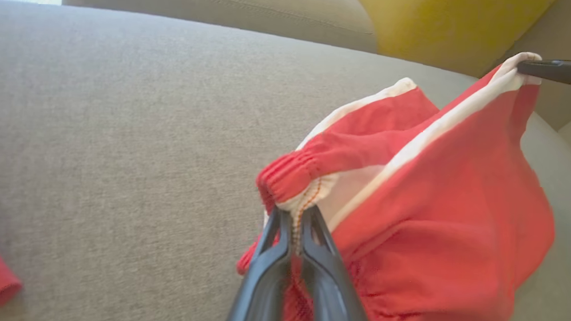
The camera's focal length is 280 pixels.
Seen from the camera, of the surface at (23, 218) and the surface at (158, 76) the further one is the surface at (158, 76).
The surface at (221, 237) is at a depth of 5.8 in.
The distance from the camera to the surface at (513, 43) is 26.1 in.
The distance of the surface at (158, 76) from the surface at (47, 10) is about 4.7 in.
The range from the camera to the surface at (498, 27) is 24.2 in.
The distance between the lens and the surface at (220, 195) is 6.5 in.
